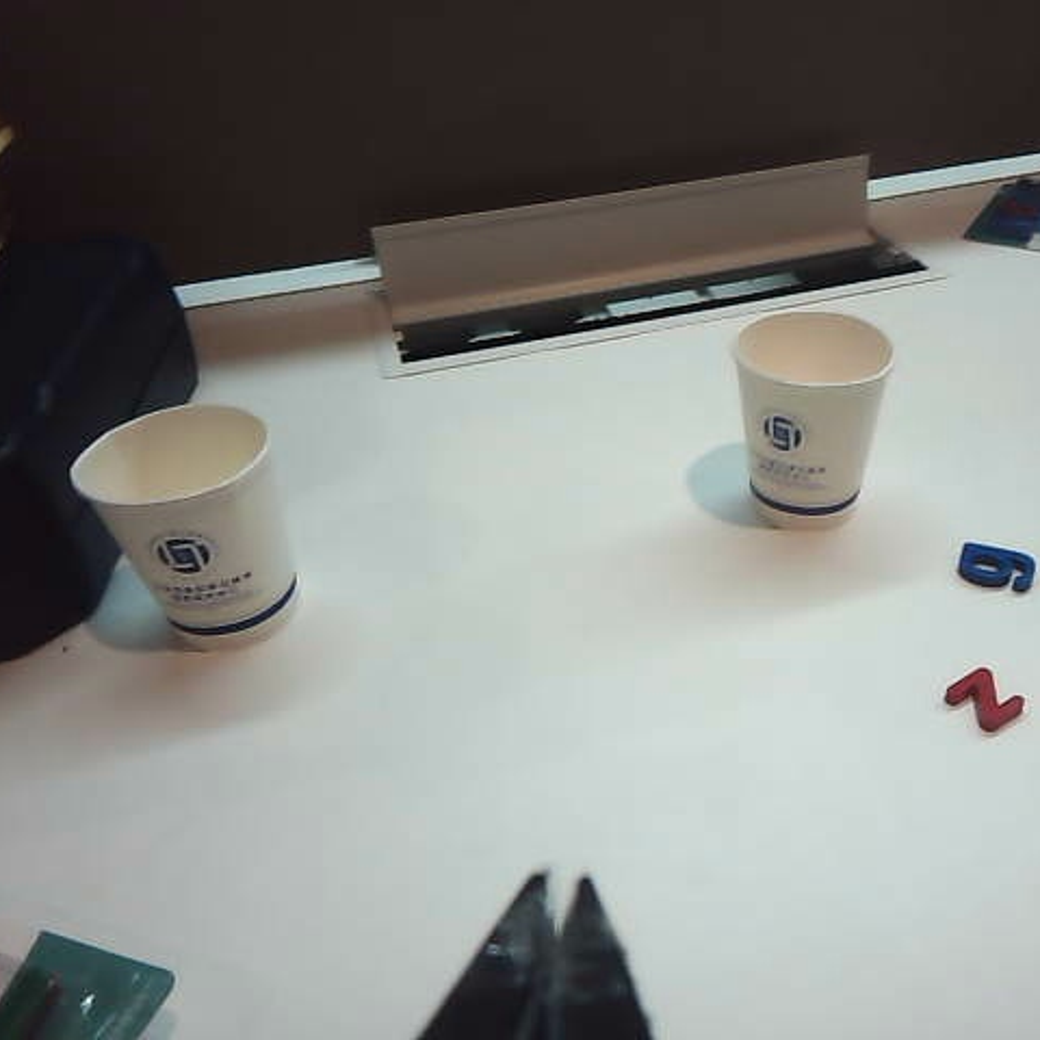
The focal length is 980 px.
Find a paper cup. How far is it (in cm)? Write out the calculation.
Position in the image: (193, 510)
Opposite edges: (143, 418), (285, 620)
Span in pixels = sqrt((285 - 143)**2 + (620 - 418)**2) = 247 px
Actual span ~ 10.1 cm
Depth = focal length * actual span / span in pixels = 980 * 10.1 / 247 = 40.1 cm
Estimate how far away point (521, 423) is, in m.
0.561
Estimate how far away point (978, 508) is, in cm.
47.9
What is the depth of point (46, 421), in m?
0.417
